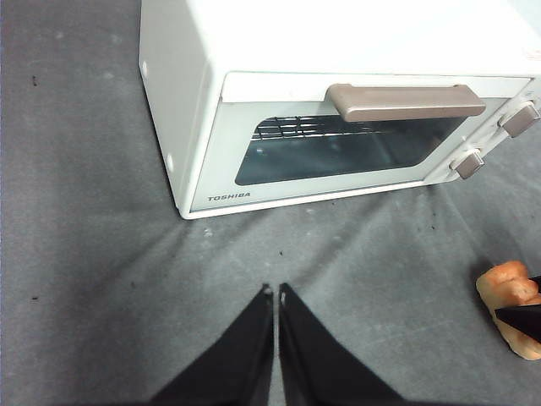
If the camera may only move in a straight line, which of the bread at pixel column 510, row 297 or the cream-white oven at pixel column 279, row 51 is the longer trip to bump?
[A] the cream-white oven
[B] the bread
B

If the image were flipped only top to bottom, which side of the cream-white oven at pixel column 279, row 51 would the bread at pixel column 510, row 297 be on, left or right?
[A] right
[B] left
A

Looking from the camera, where would a wedge on the cream-white oven at pixel column 279, row 51 stop it from drifting sideways into the bread at pixel column 510, row 297, left or right?
[A] left
[B] right
B

Suppose the lens is sharp at the distance of the bread at pixel column 510, row 297. Is the cream-white oven at pixel column 279, row 51 blurry from being in front of the focus or behind the focus?
[A] in front of the focus
[B] behind the focus
A

